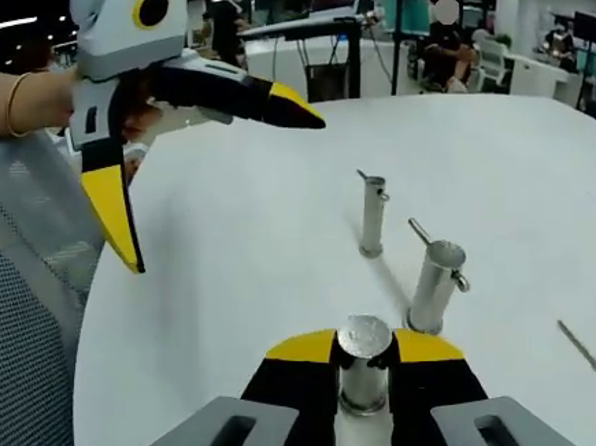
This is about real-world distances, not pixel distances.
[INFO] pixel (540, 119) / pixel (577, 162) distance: 225 mm.
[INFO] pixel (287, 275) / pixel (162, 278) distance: 103 mm.
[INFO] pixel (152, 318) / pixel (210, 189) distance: 168 mm.
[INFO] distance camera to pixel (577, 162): 298 mm.
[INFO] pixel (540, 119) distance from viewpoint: 452 mm.
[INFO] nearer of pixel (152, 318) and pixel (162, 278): Pixel (152, 318).
